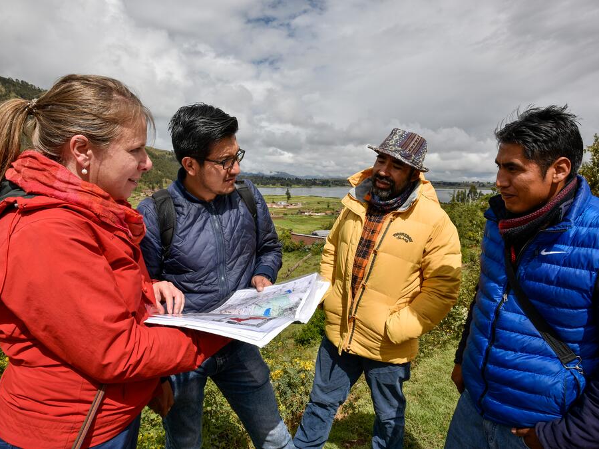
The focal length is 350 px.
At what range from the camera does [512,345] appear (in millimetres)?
1848

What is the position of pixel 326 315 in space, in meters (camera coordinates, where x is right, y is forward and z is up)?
(0.22, 2.96, -0.78)

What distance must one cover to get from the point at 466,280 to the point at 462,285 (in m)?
0.51

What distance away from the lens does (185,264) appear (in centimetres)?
211

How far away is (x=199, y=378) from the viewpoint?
84.0 inches

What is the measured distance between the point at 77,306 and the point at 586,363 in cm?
215

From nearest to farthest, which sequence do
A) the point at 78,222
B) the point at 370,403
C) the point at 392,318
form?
1. the point at 78,222
2. the point at 392,318
3. the point at 370,403

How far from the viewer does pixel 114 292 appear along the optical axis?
3.87 feet

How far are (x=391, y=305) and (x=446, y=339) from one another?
5098mm

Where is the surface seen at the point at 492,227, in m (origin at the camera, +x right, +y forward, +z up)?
(1.17, 2.19, -0.02)

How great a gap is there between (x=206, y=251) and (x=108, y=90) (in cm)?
106

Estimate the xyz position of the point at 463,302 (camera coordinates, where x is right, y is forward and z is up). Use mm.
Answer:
(3495, 7663, -1689)

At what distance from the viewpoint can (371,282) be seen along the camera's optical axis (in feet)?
8.80

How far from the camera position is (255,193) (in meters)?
2.60

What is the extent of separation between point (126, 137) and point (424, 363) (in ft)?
20.4

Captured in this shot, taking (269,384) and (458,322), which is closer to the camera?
(269,384)

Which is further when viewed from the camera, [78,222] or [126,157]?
[126,157]

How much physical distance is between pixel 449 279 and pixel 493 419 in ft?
3.01

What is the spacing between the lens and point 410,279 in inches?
106

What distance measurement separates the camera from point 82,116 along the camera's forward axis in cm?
131

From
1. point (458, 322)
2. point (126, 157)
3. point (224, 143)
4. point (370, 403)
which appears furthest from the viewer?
point (458, 322)

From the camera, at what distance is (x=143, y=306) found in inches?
59.5

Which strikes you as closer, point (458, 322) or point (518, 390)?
point (518, 390)
